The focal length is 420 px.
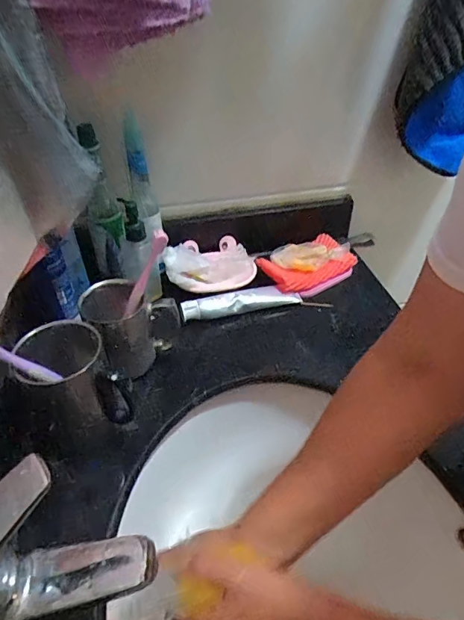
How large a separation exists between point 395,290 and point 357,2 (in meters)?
0.499

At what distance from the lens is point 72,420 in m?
0.456

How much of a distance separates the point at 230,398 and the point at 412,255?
1.657 ft

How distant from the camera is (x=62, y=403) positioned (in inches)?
17.82

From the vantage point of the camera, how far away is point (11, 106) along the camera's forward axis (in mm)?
379

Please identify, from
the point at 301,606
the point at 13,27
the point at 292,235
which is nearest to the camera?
the point at 13,27

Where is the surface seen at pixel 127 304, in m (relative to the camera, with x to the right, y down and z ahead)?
(-0.121, -0.007, 0.486)

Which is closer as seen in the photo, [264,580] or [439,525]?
[264,580]

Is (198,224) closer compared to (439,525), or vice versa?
(439,525)

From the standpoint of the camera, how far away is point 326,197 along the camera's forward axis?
2.330 feet

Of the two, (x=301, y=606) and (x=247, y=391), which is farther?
(x=247, y=391)

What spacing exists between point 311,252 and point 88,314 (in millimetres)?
374

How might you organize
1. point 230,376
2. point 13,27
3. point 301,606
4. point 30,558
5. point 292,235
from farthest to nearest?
point 292,235 > point 230,376 > point 301,606 > point 30,558 > point 13,27

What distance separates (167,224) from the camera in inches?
25.91

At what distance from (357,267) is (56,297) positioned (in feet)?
1.501

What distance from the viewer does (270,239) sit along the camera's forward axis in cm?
72.4

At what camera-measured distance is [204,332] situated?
0.588m

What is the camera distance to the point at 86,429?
460mm

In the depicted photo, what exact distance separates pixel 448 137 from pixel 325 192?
19.3 centimetres

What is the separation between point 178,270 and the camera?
628mm

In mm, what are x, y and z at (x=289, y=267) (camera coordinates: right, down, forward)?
(92, -67, 668)

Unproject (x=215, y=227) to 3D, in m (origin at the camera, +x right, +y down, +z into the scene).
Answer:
(-0.028, -0.136, 0.687)

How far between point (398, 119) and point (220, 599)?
61.8 cm
